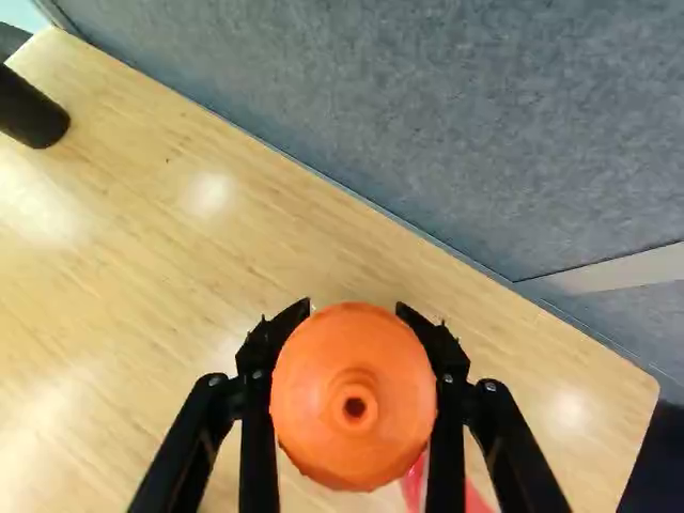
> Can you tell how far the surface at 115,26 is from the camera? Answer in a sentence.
That's 13.1 inches.
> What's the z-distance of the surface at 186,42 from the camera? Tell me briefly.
Close to 11.2 inches.
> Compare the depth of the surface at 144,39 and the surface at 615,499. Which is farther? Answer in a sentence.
I'd go with the surface at 144,39.
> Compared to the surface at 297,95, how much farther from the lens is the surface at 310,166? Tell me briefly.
4.7 inches behind.
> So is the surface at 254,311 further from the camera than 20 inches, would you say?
Nope.
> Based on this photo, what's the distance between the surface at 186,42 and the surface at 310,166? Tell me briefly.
Roughly 7.6 inches in a straight line.
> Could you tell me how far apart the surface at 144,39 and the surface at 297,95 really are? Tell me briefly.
Straight line: 10.1 inches.
